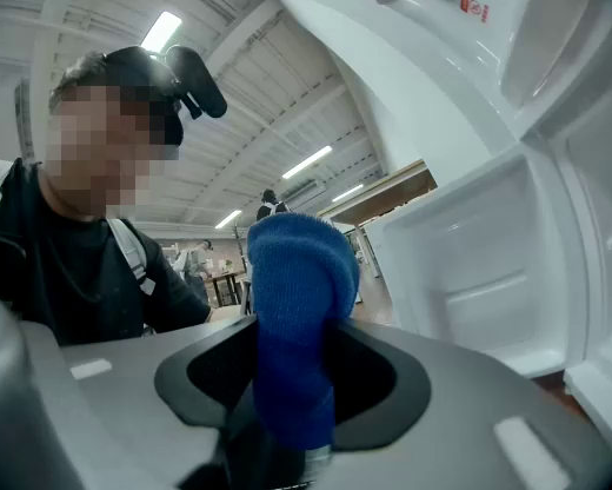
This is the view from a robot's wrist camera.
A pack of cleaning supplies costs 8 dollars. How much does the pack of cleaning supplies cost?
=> The pack of cleaning supplies costs 8 dollars.
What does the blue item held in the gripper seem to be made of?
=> Soft, fuzzy fabric
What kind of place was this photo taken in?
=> It was taken in a large indoor room with a white ceiling and long strip lights.
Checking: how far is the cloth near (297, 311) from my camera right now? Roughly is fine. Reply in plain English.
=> The depth of the cloth near (297, 311) is 0.1 m.
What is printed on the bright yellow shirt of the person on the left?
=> The shirt of the person on the left is black, not bright yellow.
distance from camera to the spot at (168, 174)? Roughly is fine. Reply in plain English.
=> Looking through the camera, the spot at (168, 174) is about 3.0 m away.
